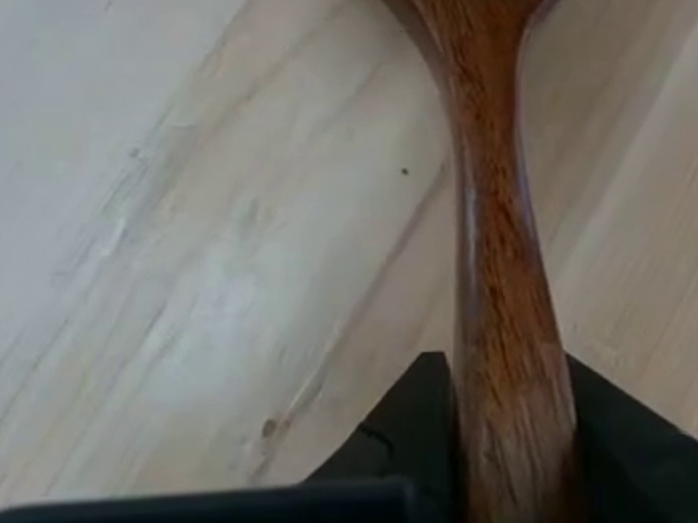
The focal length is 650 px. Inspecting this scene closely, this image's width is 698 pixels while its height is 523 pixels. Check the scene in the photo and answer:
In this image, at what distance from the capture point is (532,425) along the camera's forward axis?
0.259ft

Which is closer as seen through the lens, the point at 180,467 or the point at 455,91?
the point at 455,91

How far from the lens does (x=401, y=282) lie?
133mm

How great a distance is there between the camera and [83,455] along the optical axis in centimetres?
12.9

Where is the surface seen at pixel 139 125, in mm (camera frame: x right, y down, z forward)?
(-41, -27, 140)

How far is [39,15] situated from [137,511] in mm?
134

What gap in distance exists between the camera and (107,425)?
0.427 ft

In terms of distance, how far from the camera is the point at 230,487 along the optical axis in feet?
0.418

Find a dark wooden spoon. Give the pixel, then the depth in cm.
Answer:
[499,204], 9.4 cm

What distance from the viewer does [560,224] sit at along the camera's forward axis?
133 mm

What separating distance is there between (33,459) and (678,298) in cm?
13.1

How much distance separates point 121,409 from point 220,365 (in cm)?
2.0

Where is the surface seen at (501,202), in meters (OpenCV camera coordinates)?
(0.023, -0.009, 0.094)

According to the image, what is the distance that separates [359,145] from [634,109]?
0.202ft

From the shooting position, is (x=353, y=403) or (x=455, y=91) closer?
(x=455, y=91)

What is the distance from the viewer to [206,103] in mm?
140

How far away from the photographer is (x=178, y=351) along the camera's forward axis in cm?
13.2
